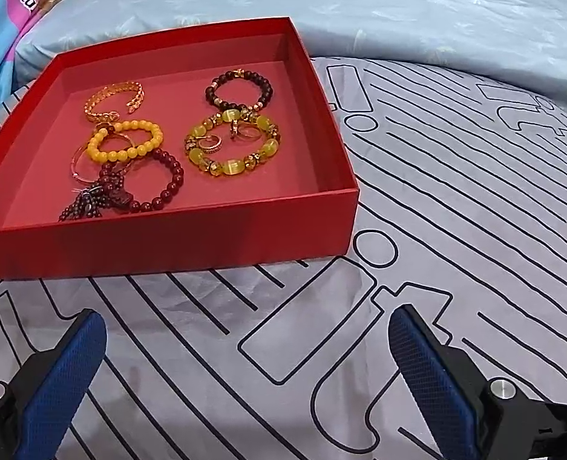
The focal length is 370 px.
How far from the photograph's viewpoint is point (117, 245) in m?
0.17

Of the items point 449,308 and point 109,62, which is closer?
point 449,308

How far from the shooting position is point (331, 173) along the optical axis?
0.684 ft

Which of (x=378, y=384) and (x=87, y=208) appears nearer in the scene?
(x=378, y=384)

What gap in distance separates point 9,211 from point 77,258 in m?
0.11

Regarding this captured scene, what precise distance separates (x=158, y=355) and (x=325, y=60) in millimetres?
302

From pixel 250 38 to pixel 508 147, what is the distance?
251mm

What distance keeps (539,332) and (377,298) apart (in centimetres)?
9.8

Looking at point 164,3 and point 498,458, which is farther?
point 164,3

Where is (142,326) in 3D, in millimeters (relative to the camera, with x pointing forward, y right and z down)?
(177, -71, 50)

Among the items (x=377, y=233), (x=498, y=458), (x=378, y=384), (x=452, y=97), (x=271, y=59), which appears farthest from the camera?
(x=271, y=59)

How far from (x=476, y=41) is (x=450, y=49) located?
0.04m

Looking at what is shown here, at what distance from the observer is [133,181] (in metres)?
0.24

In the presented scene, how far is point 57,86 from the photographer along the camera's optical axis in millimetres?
303

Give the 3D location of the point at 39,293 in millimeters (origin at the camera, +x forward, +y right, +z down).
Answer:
(187, -144, 40)

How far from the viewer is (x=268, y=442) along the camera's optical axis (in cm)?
14.4

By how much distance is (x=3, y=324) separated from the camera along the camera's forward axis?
0.565 feet

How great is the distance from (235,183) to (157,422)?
0.15 m

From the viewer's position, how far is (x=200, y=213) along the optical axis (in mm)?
160

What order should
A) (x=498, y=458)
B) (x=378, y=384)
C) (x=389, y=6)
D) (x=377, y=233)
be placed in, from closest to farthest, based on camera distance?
(x=498, y=458)
(x=378, y=384)
(x=377, y=233)
(x=389, y=6)

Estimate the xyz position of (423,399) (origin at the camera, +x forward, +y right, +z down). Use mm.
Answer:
(88, 38, 45)

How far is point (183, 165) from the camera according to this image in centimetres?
25.1

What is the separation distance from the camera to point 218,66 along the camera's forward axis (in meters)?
0.34
